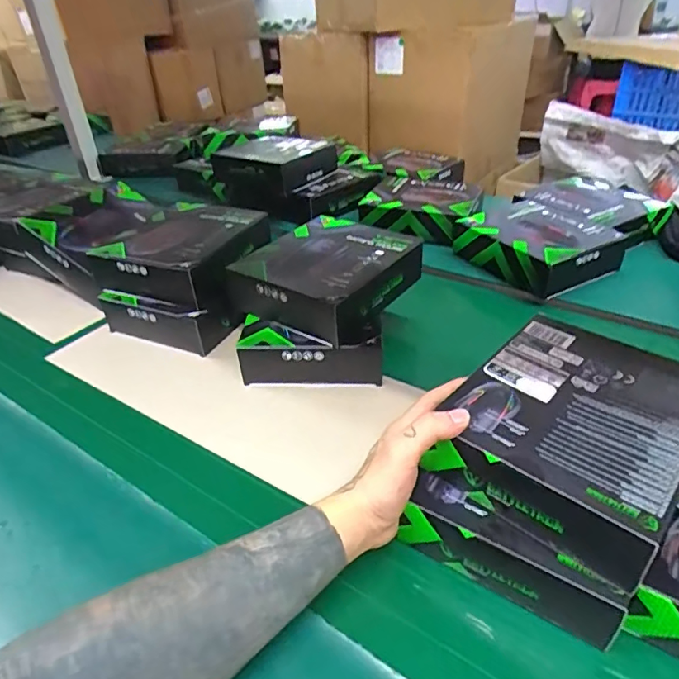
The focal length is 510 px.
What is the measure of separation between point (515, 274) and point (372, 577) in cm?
46.3

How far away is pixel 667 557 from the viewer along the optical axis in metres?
0.327

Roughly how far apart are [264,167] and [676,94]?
1.096 m

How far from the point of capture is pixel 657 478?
316 mm

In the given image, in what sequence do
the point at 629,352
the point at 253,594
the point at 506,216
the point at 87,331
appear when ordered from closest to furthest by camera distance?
the point at 253,594 < the point at 629,352 < the point at 87,331 < the point at 506,216

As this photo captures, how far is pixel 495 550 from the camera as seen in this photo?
1.140ft

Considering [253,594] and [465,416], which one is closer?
[253,594]

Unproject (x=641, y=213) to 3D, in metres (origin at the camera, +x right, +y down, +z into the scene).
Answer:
(0.460, -0.192, 0.773)

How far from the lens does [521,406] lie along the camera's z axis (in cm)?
37.8

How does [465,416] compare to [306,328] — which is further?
[306,328]

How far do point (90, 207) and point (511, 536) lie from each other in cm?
72.6

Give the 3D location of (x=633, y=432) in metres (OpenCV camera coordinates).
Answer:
(0.203, 0.064, 0.350)

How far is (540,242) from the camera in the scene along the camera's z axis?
0.680 m

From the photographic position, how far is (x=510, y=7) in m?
1.584

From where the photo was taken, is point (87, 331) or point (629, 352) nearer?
point (629, 352)

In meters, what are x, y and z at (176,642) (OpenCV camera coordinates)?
(-0.092, 0.172, 0.288)

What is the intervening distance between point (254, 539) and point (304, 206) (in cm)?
65.0

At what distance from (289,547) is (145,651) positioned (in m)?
0.099

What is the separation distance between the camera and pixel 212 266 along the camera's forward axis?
1.934 ft

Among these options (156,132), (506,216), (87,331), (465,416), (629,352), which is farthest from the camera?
(156,132)

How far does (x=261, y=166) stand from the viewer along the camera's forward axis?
882mm

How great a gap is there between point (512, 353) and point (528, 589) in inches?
7.00

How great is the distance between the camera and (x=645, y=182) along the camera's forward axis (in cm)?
134.5
